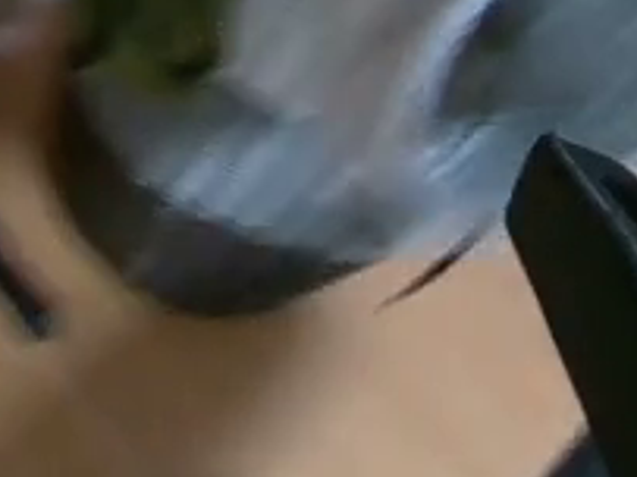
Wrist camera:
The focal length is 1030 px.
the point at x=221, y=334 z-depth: 1.09 m.
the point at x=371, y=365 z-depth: 1.15 m.
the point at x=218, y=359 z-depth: 1.07 m.
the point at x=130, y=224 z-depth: 1.00 m.
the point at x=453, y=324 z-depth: 1.22 m.
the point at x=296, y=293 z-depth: 1.08 m.
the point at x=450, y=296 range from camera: 1.24 m.
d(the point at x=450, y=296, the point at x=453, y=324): 0.04 m.
